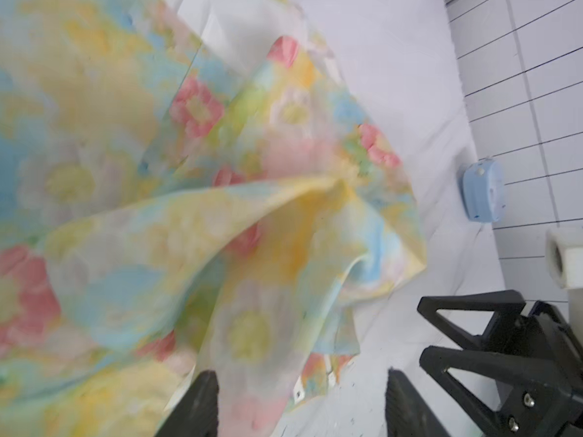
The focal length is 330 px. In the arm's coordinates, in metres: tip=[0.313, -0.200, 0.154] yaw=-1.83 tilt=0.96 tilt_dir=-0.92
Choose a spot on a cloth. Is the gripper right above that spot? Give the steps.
Cloth: pixel (152, 216)
Spot straight below the gripper: (136, 334)
Offset right in the image ~ -0.020 m, ignoring height (the point only appears right of the landing spot because of the viewpoint)
Offset up in the image ~ 0.054 m
Image right, in the arm's axes = (cos(yaw), sin(yaw)) = (cos(-1.83), sin(-1.83)) = (-0.256, -0.967)
Image up, in the arm's axes = (-sin(yaw), cos(yaw)) = (0.967, -0.256)
Move = offset right * image right + offset up * image up = -0.020 * (-0.256, -0.967) + 0.054 * (0.967, -0.256) = (0.057, 0.006) m
Target = tip + move = (0.313, -0.200) + (0.057, 0.006) = (0.370, -0.194) m
Distance to move = sqrt(0.057**2 + 0.006**2) = 0.057 m
Lined up (within 0.02 m)? 0.057 >= 0.02, so no
